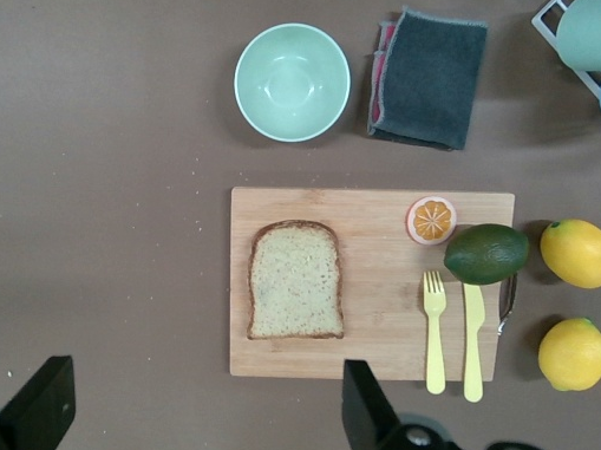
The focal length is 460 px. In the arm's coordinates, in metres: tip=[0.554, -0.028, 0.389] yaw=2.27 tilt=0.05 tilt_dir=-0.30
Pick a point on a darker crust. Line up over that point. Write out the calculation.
Darker crust: at (299, 225)
Where the gripper would land: (243, 209)
Error right in the picture ≈ 0.065 m
Error up in the picture ≈ -0.016 m
Picture right, in the arm's axes = (cos(yaw), sin(yaw)) = (cos(2.27), sin(2.27)) = (-0.644, 0.765)
Picture up, in the arm's axes = (-sin(yaw), cos(yaw)) = (-0.765, -0.644)
Move = error right × picture right + error up × picture up = 0.065 × (-0.644, 0.765) + (-0.016) × (-0.765, -0.644) = (-0.030, 0.060) m
Goal = tip + move = (0.554, -0.028) + (-0.030, 0.060) = (0.524, 0.032) m
Length of the move = √((-0.030)² + 0.060²) = 0.067 m
Lined up before moving (within 0.02 m)? 0.067 ≥ 0.02, so no
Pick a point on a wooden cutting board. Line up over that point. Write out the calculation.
Wooden cutting board: at (385, 263)
Where the gripper would land: (243, 209)
Error right in the picture ≈ 0.169 m
Error up in the picture ≈ -0.066 m
Picture right, in the arm's axes = (cos(yaw), sin(yaw)) = (cos(2.27), sin(2.27)) = (-0.644, 0.765)
Picture up, in the arm's axes = (-sin(yaw), cos(yaw)) = (-0.765, -0.644)
Move = error right × picture right + error up × picture up = 0.169 × (-0.644, 0.765) + (-0.066) × (-0.765, -0.644) = (-0.058, 0.172) m
Goal = tip + move = (0.554, -0.028) + (-0.058, 0.172) = (0.496, 0.144) m
Length of the move = √((-0.058)² + 0.172²) = 0.182 m
Lined up before moving (within 0.02 m)? 0.182 ≥ 0.02, so no
